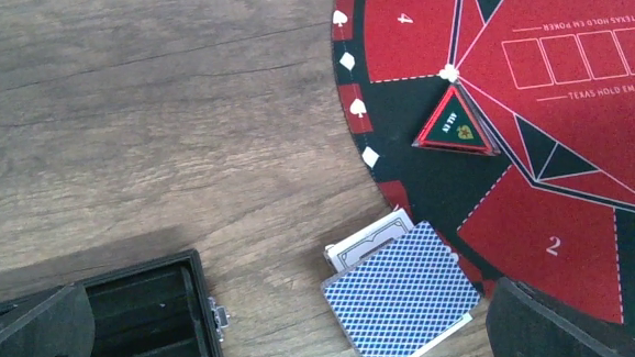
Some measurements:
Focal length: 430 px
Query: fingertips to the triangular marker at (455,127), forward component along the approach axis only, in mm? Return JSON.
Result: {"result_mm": 251}
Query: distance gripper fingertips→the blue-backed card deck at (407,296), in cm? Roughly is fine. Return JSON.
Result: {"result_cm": 20}
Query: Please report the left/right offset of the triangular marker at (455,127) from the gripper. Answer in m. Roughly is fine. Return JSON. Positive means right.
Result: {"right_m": 0.13}
